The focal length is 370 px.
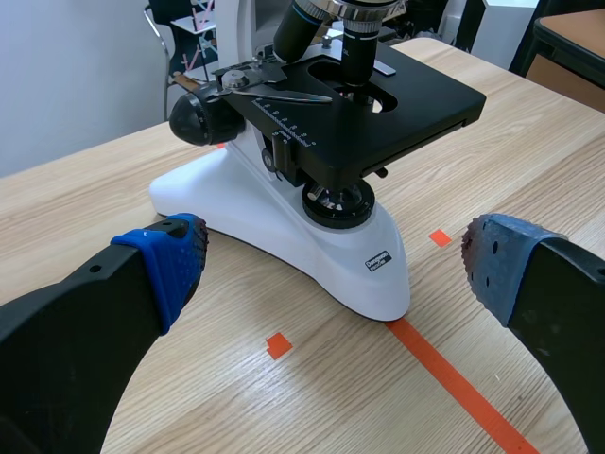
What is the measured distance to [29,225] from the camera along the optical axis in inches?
16.26

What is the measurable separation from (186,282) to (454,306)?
12.07 inches

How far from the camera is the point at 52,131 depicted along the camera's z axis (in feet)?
4.05

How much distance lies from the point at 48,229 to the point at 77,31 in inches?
40.44

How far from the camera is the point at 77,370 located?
73 millimetres

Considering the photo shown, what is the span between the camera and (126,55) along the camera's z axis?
4.160 ft

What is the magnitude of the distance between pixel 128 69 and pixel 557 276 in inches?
59.42

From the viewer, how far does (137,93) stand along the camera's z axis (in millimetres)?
1359

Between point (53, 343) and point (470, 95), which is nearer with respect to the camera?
point (53, 343)

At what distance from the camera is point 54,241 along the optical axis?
1.307 feet

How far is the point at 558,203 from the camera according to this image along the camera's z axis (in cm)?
45.3

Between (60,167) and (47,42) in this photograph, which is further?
(47,42)

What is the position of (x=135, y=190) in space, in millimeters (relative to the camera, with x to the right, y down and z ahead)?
(-209, -53, 454)

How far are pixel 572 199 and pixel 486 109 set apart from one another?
21.2 centimetres

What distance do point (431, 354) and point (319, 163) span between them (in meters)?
0.21

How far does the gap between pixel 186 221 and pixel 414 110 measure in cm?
18.2

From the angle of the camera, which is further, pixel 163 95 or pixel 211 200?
pixel 163 95

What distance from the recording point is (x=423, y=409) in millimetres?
293

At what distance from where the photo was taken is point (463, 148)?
525mm

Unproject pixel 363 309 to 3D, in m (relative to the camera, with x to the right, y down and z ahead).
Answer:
(0.050, 0.066, 0.322)

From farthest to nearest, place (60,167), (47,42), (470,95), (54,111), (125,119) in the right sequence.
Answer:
(125,119)
(54,111)
(47,42)
(60,167)
(470,95)

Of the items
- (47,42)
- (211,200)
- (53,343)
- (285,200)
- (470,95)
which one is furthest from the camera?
(47,42)

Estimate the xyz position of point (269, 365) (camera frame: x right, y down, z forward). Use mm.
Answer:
(-30, 112, 314)
